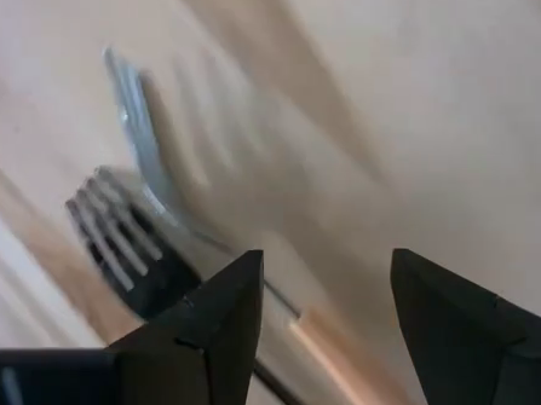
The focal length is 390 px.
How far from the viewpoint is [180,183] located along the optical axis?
13.3 cm

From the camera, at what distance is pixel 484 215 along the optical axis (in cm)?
12.3

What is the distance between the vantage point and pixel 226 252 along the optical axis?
0.132 meters

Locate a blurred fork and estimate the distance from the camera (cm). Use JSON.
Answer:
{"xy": [130, 252], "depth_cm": 13.3}

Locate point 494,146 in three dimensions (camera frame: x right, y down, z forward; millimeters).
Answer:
(72, -18, 121)

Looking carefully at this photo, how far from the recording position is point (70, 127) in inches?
5.39

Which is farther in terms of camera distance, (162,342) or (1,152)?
(1,152)

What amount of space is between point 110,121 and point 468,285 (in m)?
0.119

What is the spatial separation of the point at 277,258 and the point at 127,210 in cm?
5.3

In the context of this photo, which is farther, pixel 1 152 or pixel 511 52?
pixel 1 152

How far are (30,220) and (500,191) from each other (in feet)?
0.519

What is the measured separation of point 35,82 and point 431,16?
0.134 m

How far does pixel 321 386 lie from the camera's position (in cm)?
13.0

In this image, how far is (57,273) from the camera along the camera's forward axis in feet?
0.457

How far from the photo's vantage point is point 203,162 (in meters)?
0.132

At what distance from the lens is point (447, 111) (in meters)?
0.123

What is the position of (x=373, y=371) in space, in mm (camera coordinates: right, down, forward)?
(34, 56, 128)

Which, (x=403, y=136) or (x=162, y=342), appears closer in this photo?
(x=162, y=342)
